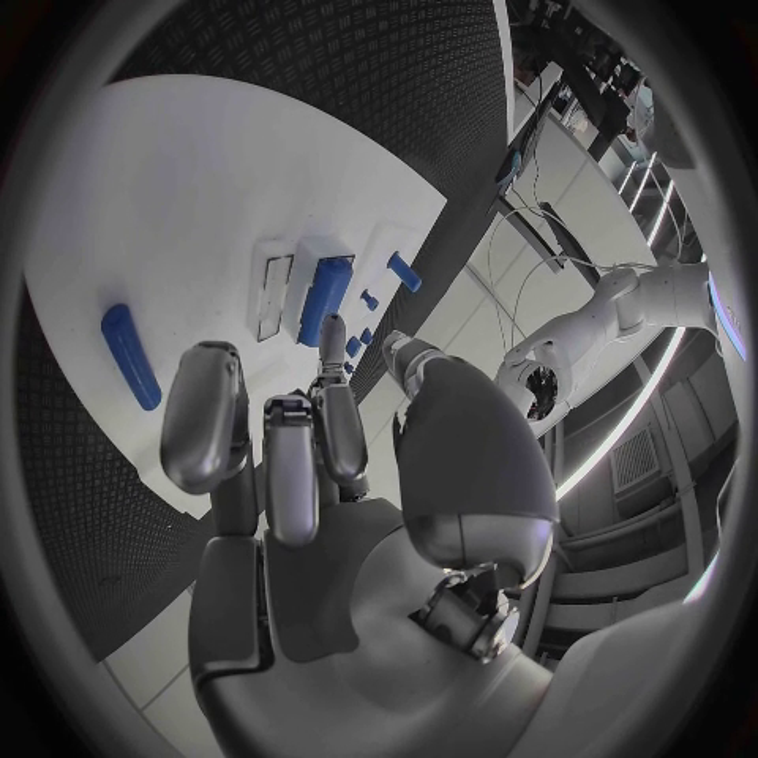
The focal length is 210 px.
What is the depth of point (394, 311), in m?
0.463
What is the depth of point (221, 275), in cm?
9.2
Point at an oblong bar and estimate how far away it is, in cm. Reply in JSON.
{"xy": [326, 297], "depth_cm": 14.6}
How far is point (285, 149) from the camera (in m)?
0.075
